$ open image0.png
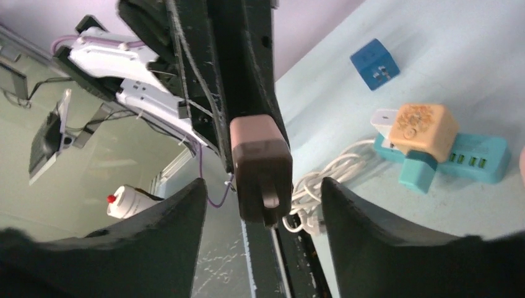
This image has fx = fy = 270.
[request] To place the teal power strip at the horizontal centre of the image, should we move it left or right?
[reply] Left.
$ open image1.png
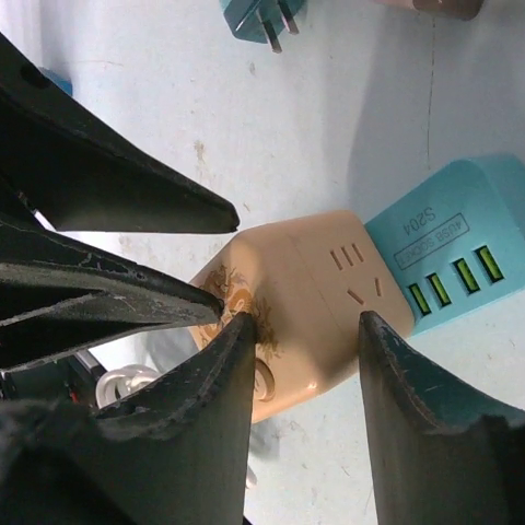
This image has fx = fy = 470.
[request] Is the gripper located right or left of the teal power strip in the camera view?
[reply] Left.
